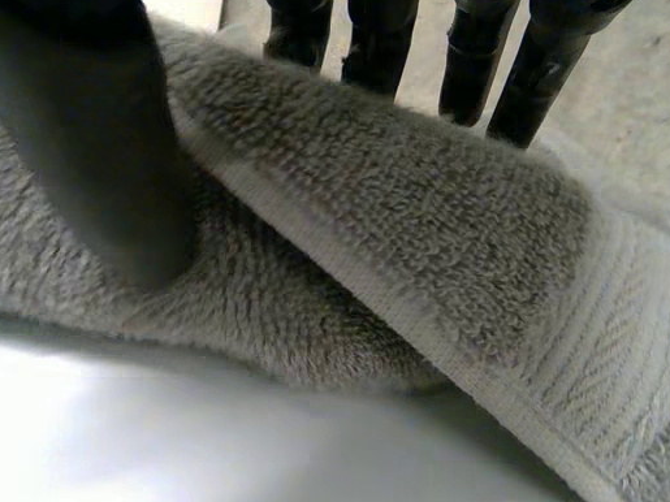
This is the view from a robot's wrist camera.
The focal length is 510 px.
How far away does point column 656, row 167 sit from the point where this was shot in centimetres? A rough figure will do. 54 cm.
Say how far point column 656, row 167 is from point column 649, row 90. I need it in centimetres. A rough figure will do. 8 cm.
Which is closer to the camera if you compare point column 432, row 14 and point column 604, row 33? Point column 604, row 33.
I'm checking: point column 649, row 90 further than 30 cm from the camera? Yes.
